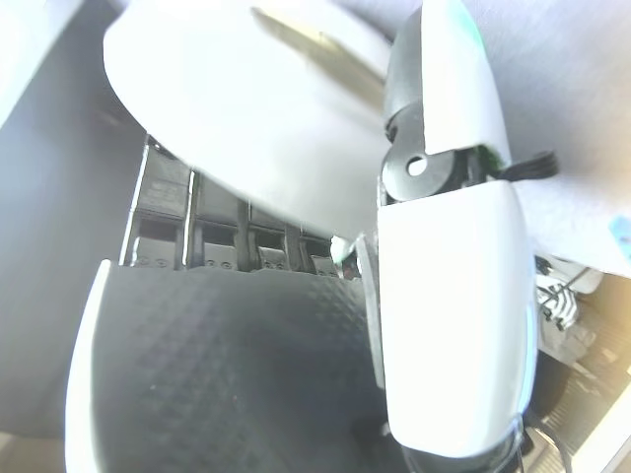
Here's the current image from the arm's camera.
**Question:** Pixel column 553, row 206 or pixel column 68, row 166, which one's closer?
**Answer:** pixel column 553, row 206

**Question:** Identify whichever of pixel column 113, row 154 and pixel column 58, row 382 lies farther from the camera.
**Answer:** pixel column 58, row 382

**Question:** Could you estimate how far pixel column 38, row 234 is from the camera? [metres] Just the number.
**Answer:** 0.718

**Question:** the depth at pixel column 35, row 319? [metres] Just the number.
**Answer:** 0.775

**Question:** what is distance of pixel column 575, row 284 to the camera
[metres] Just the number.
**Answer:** 0.978

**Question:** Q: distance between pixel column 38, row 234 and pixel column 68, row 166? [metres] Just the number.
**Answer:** 0.169

